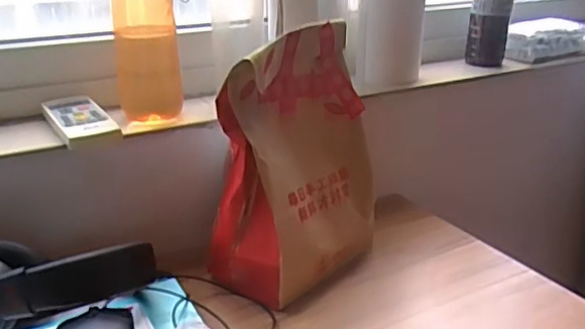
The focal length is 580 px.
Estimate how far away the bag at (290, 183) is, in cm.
63.9
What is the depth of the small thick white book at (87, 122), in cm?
63.7
